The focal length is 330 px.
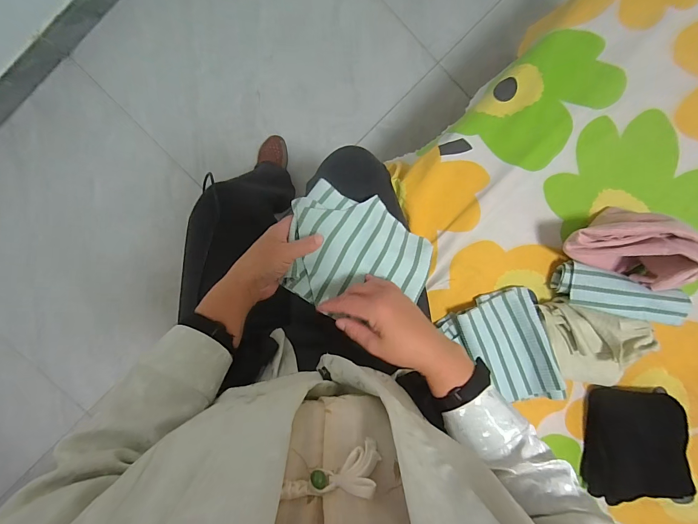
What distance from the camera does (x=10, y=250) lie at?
1034mm

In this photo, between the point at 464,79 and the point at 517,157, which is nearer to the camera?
the point at 517,157

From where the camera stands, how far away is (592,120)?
1.796 ft

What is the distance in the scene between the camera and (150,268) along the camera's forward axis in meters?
1.068

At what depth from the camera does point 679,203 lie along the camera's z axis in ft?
1.864

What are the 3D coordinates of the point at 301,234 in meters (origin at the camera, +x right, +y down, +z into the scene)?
(-0.060, -0.035, 0.429)

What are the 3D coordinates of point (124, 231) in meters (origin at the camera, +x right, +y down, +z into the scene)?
(-0.692, -0.094, 1.032)

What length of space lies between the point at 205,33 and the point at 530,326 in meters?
1.134

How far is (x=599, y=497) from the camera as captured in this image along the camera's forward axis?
585 mm

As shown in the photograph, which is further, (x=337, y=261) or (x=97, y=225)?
(x=97, y=225)

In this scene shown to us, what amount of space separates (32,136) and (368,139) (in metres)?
0.987

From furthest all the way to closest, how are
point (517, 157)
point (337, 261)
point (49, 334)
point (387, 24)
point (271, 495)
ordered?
point (49, 334) → point (387, 24) → point (517, 157) → point (337, 261) → point (271, 495)

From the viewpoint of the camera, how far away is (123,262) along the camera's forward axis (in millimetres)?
1061

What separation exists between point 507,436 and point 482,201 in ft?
1.196

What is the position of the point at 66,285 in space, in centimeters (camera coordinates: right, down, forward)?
(-90.8, 7.5, 107.6)

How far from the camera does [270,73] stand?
1.006 meters

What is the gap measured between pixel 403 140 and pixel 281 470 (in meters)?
1.032

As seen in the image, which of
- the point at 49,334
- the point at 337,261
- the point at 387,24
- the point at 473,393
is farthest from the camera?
the point at 49,334

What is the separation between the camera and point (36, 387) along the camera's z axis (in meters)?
1.123

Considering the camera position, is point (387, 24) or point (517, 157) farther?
point (387, 24)

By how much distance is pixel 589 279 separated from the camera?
1.731ft

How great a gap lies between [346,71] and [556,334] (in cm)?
90.8

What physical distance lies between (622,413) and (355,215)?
57.5 cm
